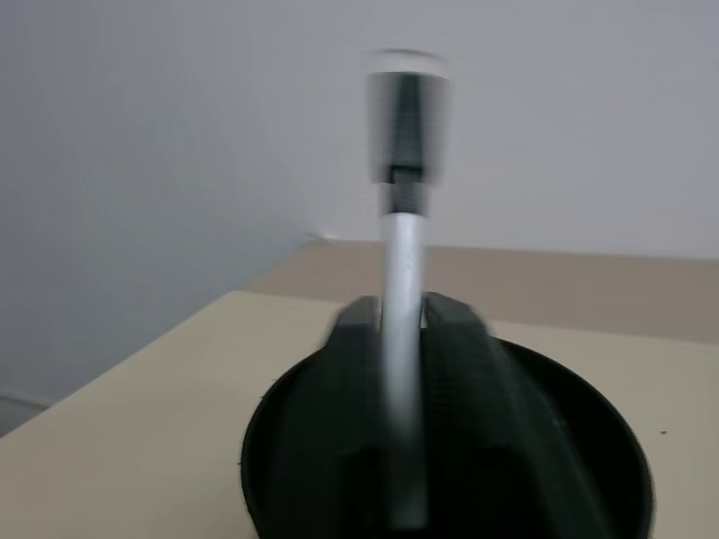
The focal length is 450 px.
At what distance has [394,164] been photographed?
0.105 m

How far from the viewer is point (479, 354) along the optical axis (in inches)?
2.64

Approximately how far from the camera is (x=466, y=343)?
0.069 meters

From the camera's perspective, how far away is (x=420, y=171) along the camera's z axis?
0.349 ft

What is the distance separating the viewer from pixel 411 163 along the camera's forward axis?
106 mm
